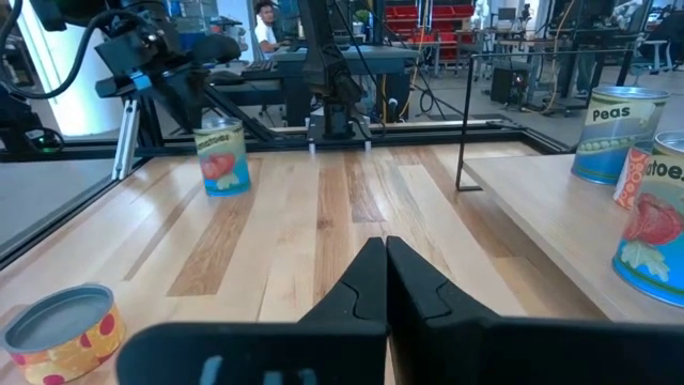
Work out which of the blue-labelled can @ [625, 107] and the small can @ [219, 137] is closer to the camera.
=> the blue-labelled can
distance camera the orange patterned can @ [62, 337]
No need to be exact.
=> about 24 centimeters
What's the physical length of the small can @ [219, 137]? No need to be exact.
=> about 11 centimeters
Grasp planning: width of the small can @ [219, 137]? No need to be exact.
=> about 6 centimeters
